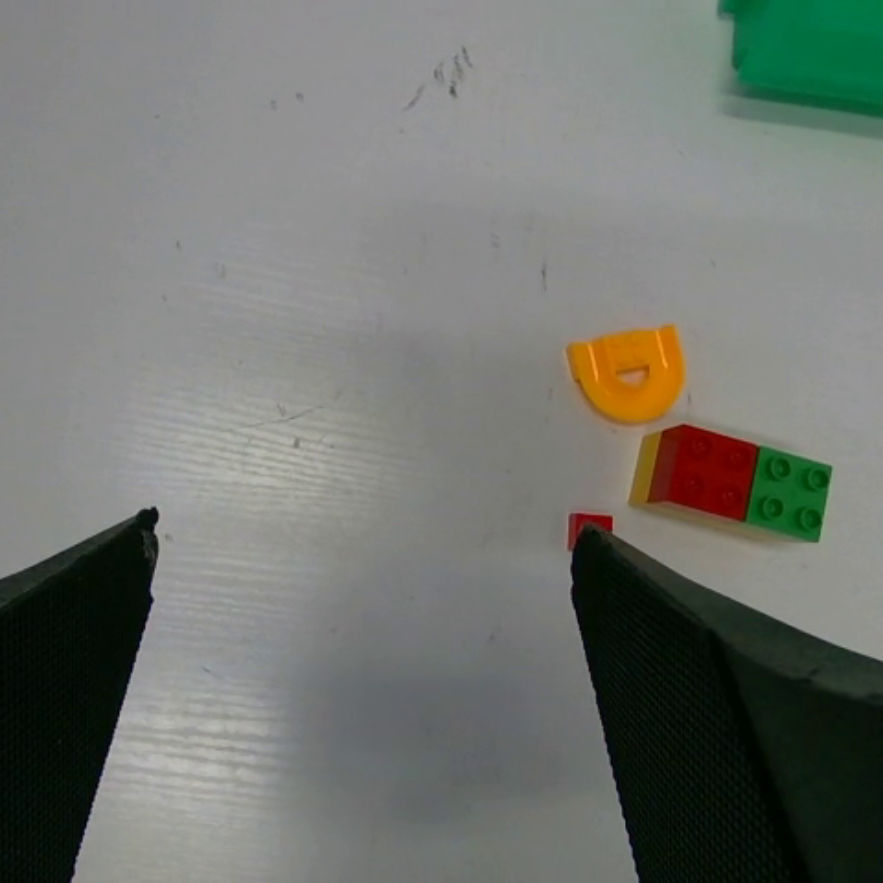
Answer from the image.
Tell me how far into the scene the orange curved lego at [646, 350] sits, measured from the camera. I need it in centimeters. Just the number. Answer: 31.7
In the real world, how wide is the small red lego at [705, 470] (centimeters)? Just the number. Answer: 3.6
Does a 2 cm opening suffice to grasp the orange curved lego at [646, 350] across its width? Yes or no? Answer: No.
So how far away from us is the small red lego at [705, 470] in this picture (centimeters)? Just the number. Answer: 28.0
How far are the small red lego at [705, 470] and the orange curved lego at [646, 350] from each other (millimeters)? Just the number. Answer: 64
